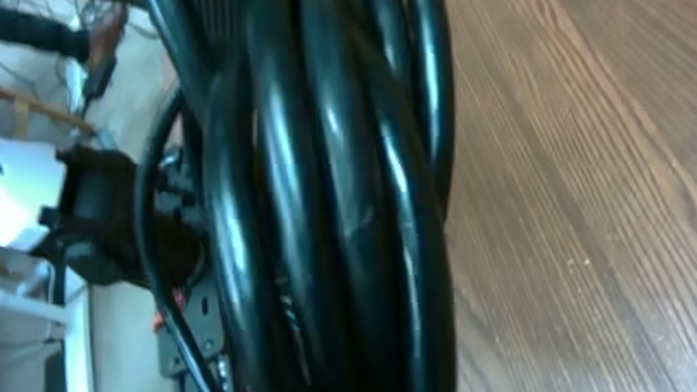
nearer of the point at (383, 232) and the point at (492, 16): the point at (383, 232)
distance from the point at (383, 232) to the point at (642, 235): 344 millimeters
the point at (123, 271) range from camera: 442 millimeters
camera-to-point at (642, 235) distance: 356 millimeters
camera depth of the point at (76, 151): 419 millimeters
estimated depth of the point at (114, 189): 418 millimeters
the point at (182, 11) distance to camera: 87 millimeters
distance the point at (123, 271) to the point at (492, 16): 377 millimeters
